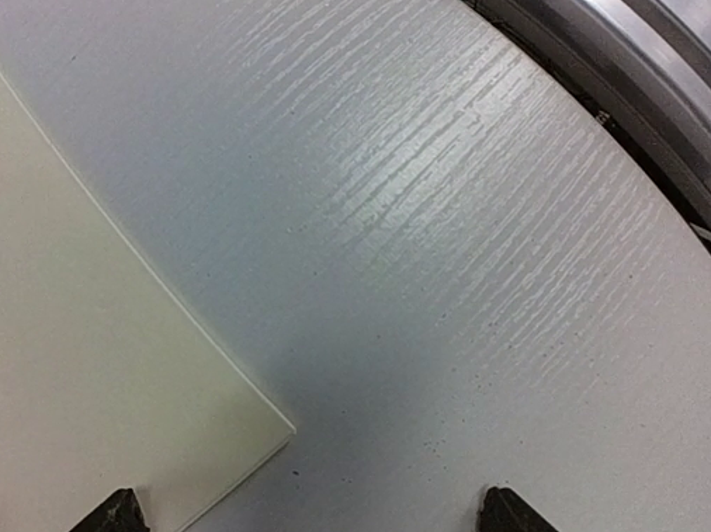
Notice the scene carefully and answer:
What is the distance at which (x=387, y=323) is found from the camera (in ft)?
0.331

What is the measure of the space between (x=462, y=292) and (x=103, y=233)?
84 millimetres

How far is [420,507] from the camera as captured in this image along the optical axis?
0.322 ft

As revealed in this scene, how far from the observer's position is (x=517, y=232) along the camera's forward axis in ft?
0.331

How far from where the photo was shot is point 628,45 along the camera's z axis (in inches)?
3.79

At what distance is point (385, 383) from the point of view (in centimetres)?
10.0

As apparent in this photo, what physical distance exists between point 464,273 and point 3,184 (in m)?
0.122

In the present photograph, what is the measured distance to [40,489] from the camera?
0.101 meters

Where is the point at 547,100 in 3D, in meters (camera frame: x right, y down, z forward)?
(0.045, -0.039, 0.102)

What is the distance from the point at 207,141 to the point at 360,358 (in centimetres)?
6.0

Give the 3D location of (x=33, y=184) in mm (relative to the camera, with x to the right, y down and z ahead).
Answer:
(-85, -22, 105)

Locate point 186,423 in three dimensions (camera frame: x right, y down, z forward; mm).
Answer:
(-38, 36, 101)

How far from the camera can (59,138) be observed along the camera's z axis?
0.106 meters

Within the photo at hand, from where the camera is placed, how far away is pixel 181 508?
3.92 inches

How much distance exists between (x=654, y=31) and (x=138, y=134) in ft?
0.428

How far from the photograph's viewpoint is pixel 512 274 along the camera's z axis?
0.100 metres

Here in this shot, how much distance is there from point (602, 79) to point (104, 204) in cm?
12.6

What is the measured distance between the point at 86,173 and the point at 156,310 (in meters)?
0.040
